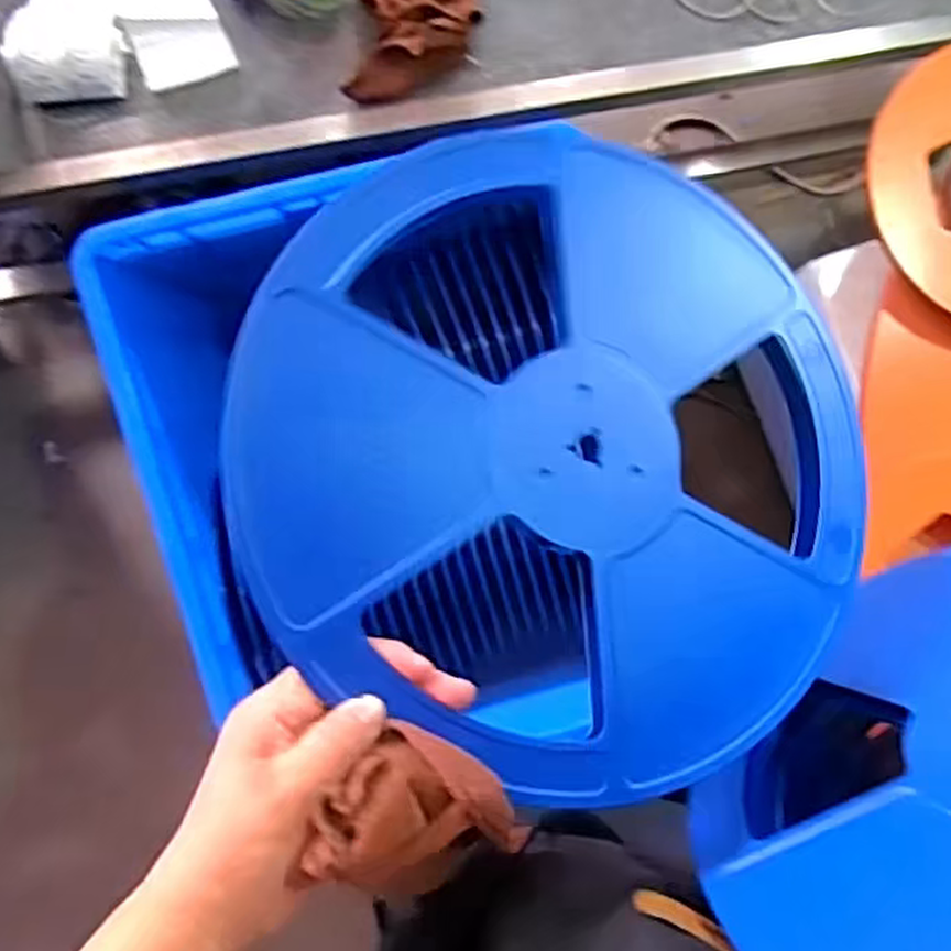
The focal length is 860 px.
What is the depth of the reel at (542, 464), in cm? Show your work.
Edge pixels: (542, 127), (542, 806)
Actual span ≈ 34.4 cm
Span in the image = 806 - 127 = 679 px
Distance = focal length × actual span / span in the image = 860 × 34.4 / 679 = 43.6 cm
